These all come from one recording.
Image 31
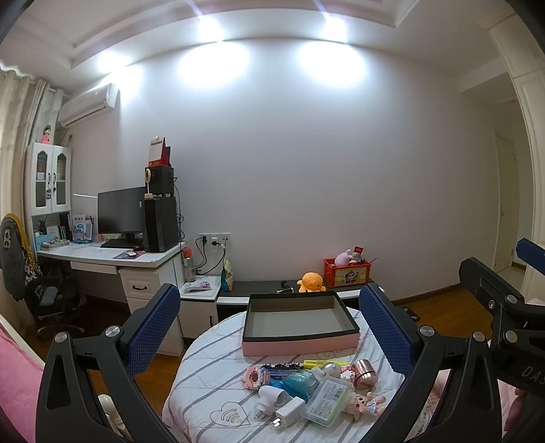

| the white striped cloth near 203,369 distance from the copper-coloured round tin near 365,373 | 0.34 m |
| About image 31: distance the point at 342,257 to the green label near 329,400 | 1.33 m |
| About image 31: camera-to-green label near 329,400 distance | 0.25 m |
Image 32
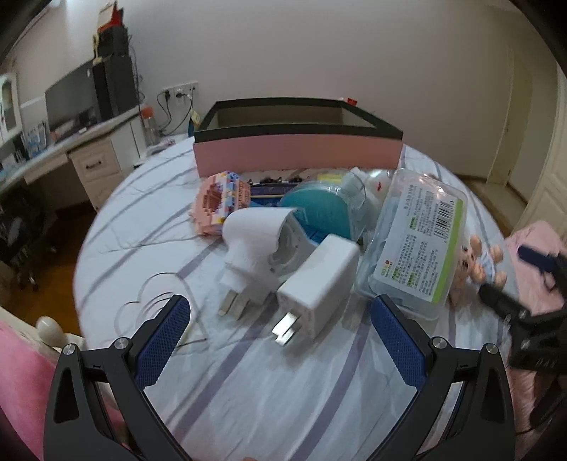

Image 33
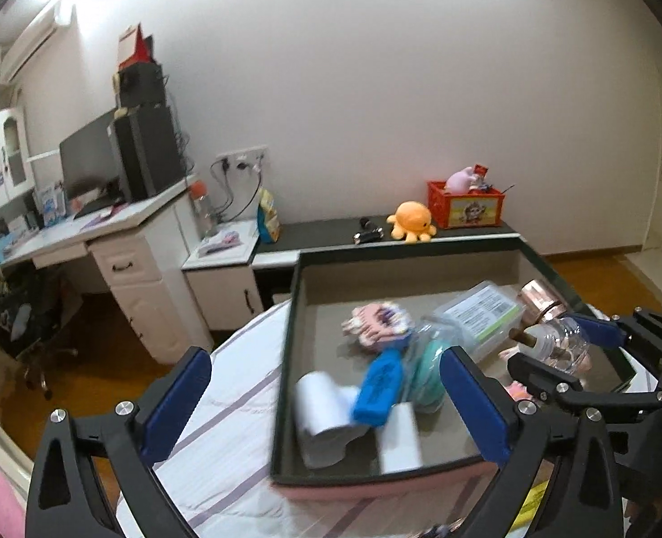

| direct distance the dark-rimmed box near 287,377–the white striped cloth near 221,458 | 0.09 m |
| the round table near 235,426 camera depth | 0.19 m |
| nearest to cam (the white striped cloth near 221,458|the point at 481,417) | the point at 481,417 |
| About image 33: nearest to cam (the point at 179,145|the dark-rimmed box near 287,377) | the dark-rimmed box near 287,377 |
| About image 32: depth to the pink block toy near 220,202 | 0.17 m |
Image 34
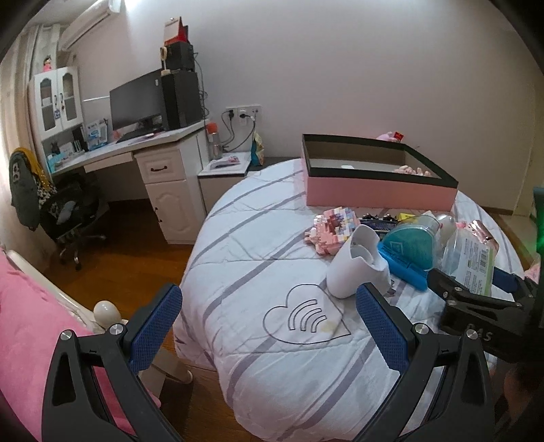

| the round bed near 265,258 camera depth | 0.22 m |
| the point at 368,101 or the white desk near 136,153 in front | the white desk near 136,153 |
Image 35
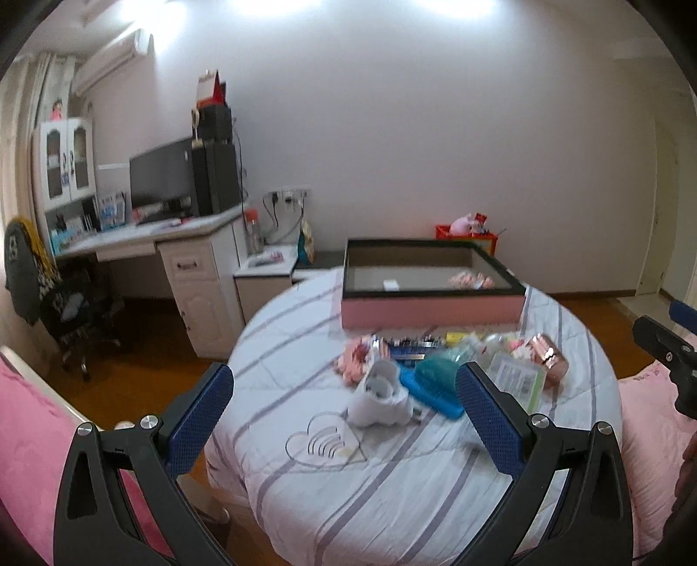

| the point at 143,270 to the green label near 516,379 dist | 2.33 m |
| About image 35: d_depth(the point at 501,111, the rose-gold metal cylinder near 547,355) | 0.93 m |
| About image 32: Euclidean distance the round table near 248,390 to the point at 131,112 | 1.36 m |
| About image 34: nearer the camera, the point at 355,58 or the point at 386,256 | the point at 386,256 |
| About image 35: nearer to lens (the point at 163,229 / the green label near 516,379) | the green label near 516,379 |
